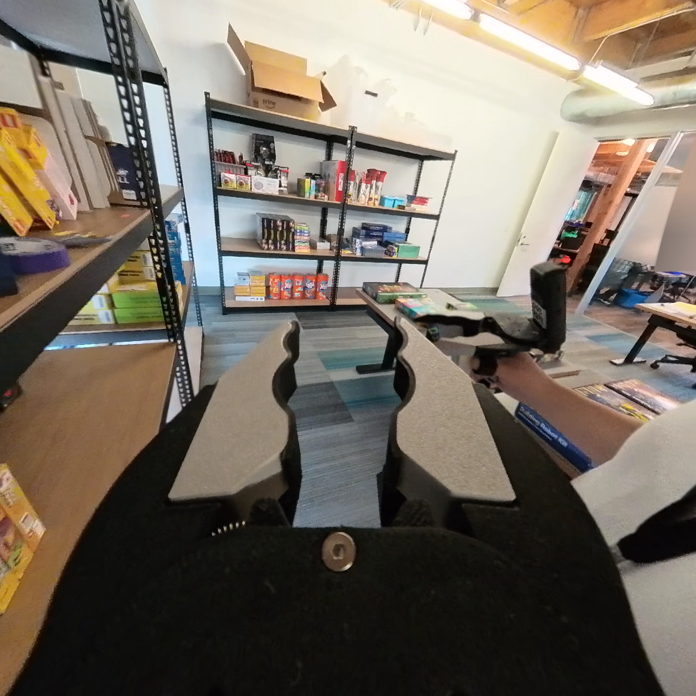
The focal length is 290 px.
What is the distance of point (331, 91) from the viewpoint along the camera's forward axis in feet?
8.992

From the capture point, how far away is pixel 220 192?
2.532 meters

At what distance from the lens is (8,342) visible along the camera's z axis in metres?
0.298

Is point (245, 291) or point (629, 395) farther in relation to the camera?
point (245, 291)

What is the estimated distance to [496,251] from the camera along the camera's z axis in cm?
480.6

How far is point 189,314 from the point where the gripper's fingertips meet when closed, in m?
3.214

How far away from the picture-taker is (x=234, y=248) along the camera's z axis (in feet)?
9.462

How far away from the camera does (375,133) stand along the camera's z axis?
9.492 ft

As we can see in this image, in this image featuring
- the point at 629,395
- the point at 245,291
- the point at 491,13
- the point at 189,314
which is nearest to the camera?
the point at 629,395

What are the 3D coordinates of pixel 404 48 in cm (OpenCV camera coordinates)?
(58.1, -306.9, 299.1)

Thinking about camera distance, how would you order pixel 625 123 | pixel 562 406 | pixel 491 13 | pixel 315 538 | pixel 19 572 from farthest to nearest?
1. pixel 625 123
2. pixel 491 13
3. pixel 19 572
4. pixel 562 406
5. pixel 315 538

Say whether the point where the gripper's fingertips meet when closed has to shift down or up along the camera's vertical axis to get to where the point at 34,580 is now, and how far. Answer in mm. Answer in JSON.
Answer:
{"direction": "down", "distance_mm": 426}

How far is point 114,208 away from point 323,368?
1712 millimetres

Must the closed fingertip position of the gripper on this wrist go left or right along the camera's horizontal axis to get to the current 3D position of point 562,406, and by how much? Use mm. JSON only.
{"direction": "right", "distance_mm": 299}

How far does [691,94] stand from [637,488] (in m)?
4.925

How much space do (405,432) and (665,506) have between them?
32.5cm

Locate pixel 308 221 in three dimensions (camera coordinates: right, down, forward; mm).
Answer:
(-472, -1515, 3501)

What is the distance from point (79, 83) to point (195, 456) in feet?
11.831

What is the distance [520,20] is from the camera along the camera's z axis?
3303 millimetres

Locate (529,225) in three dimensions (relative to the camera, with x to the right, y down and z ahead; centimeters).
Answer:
(284.5, -192.0, 457.0)

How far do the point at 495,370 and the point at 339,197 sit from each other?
302.3 cm

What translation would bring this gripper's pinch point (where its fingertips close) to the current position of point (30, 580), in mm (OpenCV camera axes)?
(-559, 426, 363)

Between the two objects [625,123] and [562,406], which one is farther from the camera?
[625,123]

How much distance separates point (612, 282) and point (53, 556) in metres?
6.716

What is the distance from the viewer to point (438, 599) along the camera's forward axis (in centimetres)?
4.5

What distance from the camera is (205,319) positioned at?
2.935 metres
